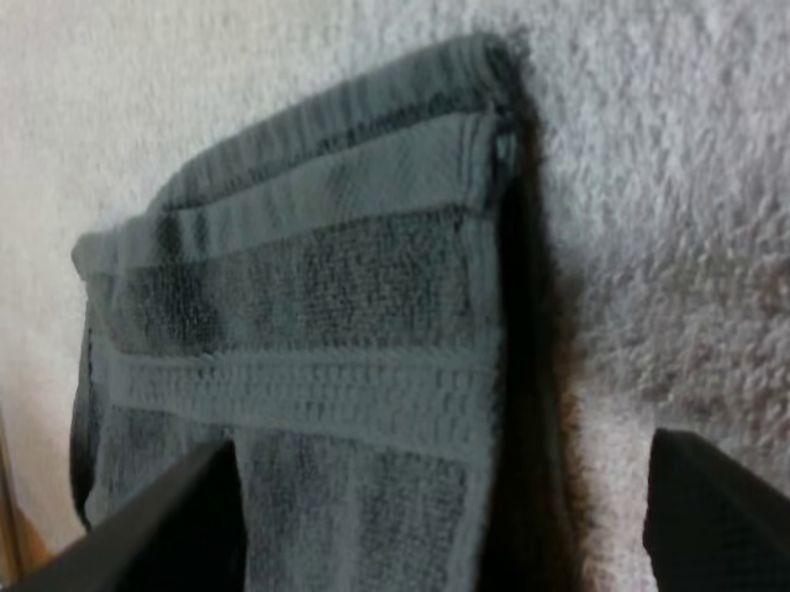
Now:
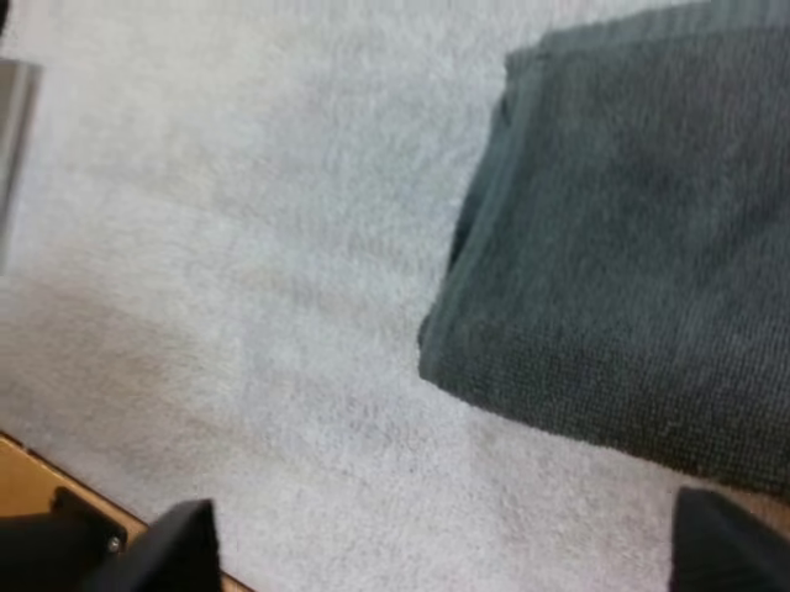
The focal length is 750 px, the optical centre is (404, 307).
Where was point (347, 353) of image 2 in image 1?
hidden
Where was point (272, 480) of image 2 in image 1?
out of view
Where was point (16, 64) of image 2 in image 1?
out of view
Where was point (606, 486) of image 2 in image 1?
out of view
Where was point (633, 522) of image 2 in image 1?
out of view
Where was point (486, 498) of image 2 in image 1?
out of view
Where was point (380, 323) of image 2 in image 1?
hidden
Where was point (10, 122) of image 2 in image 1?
out of view
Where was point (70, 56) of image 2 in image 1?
out of view
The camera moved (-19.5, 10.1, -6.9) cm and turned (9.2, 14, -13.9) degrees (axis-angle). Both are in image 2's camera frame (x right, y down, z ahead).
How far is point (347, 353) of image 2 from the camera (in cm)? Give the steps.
Match in image 1: hidden, so can't triangulate
Depth: about 35.6 cm
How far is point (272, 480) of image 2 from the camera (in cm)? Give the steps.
Match in image 1: out of view, so can't triangulate
Depth: about 37.9 cm
